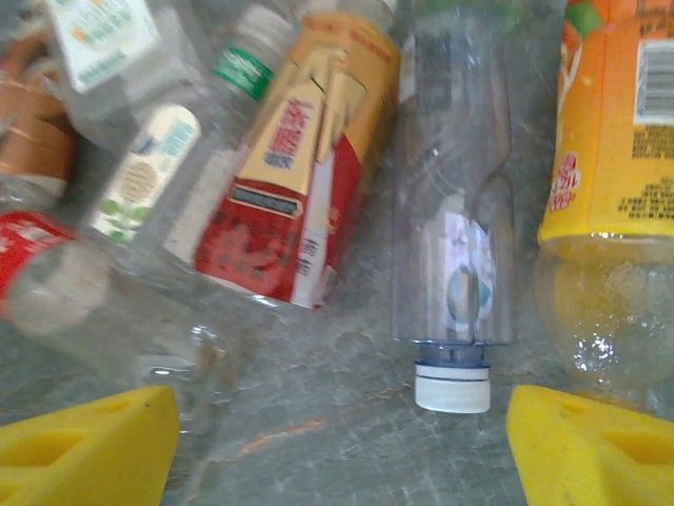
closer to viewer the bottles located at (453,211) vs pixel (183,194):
The bottles located at (453,211).
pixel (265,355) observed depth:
23.6 cm.
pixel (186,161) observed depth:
20.7 cm.
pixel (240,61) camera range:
22.4 cm.
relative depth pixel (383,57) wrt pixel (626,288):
4.5 cm.
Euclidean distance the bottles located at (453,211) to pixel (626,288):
6.9 cm.
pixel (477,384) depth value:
17.0 cm.
